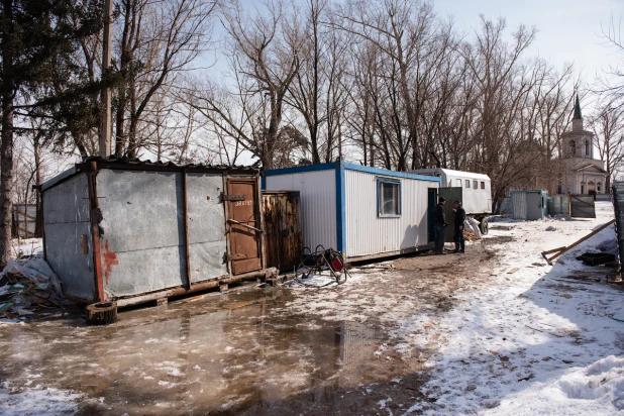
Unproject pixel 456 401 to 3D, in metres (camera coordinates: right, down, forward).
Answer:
(1.32, 1.76, 3.78)

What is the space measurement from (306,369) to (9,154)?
9809 mm

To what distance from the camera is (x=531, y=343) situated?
525 centimetres

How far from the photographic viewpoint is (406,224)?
1341 cm

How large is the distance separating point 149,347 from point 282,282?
4441 millimetres

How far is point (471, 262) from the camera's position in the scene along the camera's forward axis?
12.3 meters

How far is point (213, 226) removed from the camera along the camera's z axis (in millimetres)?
8383

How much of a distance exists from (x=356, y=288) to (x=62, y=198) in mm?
6012

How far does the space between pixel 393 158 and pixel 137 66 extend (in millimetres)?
19655

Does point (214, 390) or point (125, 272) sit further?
point (125, 272)

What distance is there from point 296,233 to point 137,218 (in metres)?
4.53

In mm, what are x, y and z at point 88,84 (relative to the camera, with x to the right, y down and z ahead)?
(-6292, -3480, 11672)

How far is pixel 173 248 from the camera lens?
7.69 m

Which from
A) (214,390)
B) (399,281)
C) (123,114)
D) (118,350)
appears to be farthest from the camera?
(123,114)

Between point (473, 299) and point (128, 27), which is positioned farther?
point (128, 27)

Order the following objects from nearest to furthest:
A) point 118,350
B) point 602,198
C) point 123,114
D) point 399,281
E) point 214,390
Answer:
1. point 214,390
2. point 118,350
3. point 399,281
4. point 123,114
5. point 602,198

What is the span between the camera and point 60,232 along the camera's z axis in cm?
786

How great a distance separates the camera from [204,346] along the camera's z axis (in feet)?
17.5

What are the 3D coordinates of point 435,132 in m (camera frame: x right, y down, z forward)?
(8.83, -5.37, 29.61)

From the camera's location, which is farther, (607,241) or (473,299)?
(607,241)

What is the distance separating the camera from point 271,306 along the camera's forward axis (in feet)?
24.4

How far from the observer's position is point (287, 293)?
8523mm

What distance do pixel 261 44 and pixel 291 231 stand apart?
16.3 m
